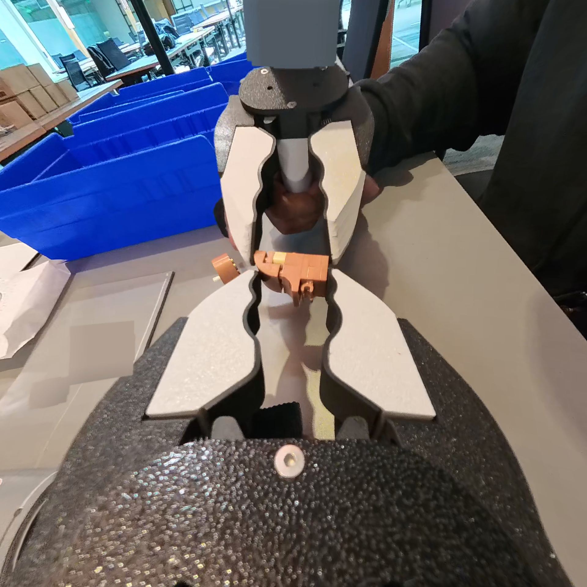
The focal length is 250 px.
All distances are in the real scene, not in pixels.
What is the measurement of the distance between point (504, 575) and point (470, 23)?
0.426 metres

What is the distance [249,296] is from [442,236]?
0.209 meters

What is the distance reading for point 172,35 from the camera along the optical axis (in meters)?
3.759

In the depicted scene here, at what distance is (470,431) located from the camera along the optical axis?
0.058 metres

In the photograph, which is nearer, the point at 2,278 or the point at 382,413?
the point at 382,413

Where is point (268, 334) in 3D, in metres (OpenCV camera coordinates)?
(-0.021, 0.034, 0.203)

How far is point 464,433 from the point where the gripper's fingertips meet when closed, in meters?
0.104

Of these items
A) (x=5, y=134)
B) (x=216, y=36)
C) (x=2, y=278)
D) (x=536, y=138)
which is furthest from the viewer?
(x=216, y=36)

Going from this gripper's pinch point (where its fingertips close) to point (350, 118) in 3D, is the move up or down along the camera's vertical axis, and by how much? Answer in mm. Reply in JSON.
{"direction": "up", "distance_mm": 98}

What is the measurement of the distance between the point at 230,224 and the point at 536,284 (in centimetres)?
22.2

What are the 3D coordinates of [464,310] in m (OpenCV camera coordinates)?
(0.126, 0.013, 0.182)

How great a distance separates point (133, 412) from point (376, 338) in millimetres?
73

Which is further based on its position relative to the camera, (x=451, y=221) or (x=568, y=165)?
(x=451, y=221)

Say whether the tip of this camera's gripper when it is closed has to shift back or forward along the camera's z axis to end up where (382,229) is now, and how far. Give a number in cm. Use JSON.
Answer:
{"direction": "forward", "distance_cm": 10.9}

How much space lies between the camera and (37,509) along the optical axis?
0.417 feet

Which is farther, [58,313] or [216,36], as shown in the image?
[216,36]

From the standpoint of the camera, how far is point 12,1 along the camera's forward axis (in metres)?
3.956

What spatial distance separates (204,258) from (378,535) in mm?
280

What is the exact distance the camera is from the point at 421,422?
2.38 inches

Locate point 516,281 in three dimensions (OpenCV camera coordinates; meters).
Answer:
(0.170, -0.009, 0.187)

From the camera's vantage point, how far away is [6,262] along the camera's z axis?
0.365 meters

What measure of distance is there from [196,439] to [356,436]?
1.59 inches

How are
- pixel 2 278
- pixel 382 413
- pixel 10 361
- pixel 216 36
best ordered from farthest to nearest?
pixel 216 36 → pixel 2 278 → pixel 10 361 → pixel 382 413

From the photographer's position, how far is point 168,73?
45.26 inches

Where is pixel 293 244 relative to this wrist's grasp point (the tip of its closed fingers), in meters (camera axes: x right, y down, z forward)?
(0.000, -0.042, 0.123)

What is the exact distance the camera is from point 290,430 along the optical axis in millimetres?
154

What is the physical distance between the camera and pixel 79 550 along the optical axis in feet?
0.126
